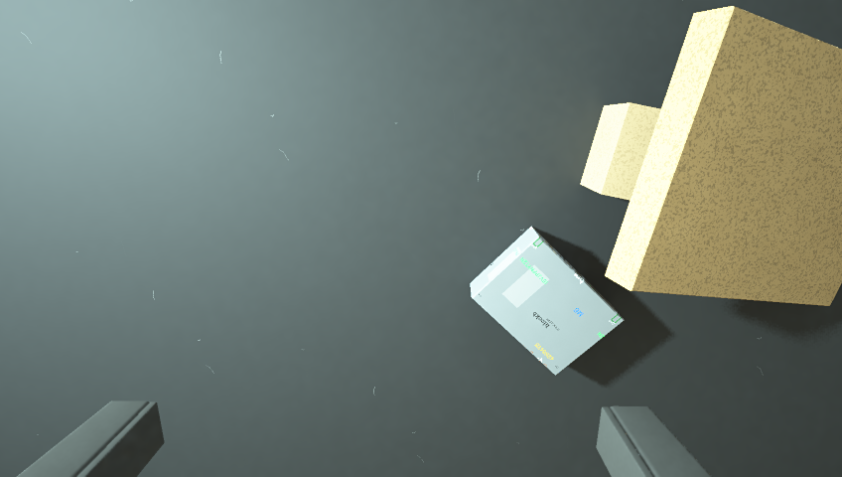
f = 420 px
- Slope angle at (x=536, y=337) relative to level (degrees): 0
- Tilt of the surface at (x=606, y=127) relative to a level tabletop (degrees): 90
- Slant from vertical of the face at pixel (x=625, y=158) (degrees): 90
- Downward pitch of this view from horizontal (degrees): 74
